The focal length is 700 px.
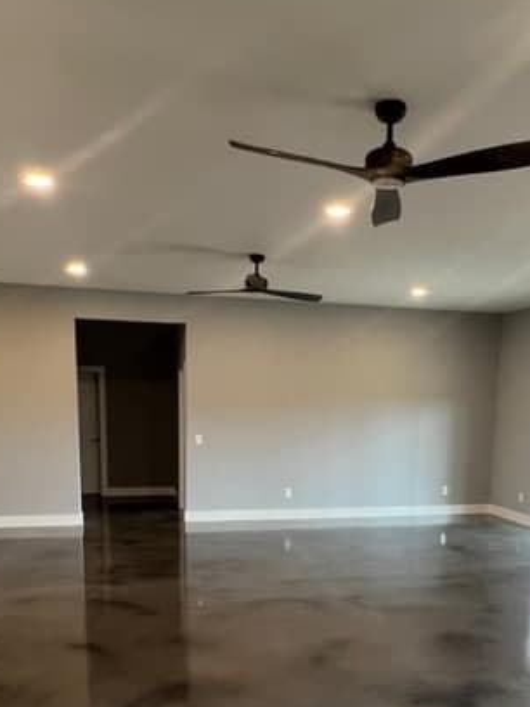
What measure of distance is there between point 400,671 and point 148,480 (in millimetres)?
7830

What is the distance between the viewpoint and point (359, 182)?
432 cm

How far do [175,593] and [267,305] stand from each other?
4.34m

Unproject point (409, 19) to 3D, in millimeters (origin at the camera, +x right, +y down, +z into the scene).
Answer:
(506, -1079, 2640)

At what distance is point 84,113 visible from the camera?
3574 mm

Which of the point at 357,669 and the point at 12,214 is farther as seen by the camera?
the point at 12,214

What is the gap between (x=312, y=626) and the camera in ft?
15.6

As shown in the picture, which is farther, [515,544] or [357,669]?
[515,544]

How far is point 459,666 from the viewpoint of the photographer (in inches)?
156

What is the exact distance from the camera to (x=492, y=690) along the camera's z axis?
360 centimetres

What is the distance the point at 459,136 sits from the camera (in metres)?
3.61

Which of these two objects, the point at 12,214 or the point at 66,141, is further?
the point at 12,214

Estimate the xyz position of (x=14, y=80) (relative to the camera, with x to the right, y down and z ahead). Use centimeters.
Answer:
(-100, -105, 328)

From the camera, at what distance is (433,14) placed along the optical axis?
8.55 ft

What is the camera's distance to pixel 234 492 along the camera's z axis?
8875 mm

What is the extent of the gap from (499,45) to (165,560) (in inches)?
214

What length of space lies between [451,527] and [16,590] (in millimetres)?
5271

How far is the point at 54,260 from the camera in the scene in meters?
7.08

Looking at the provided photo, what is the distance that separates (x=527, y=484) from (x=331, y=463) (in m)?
2.59

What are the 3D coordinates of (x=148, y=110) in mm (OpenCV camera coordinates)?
(-497, -1022, 3494)

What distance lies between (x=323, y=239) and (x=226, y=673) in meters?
3.43

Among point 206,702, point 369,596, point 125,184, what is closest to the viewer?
point 206,702

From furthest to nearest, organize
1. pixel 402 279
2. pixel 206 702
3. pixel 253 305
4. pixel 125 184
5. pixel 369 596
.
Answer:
pixel 253 305, pixel 402 279, pixel 369 596, pixel 125 184, pixel 206 702
